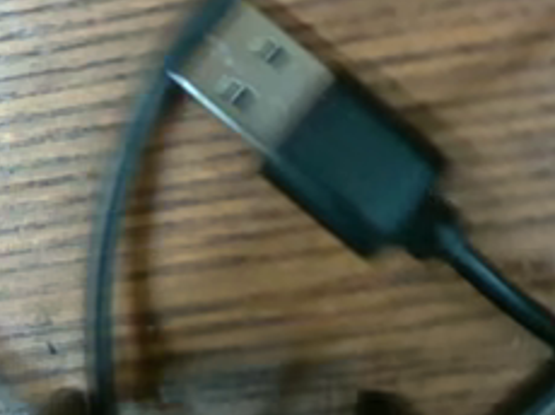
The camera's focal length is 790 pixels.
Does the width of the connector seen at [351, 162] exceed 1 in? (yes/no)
no
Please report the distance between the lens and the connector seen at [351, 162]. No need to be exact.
Looks like 3 in.
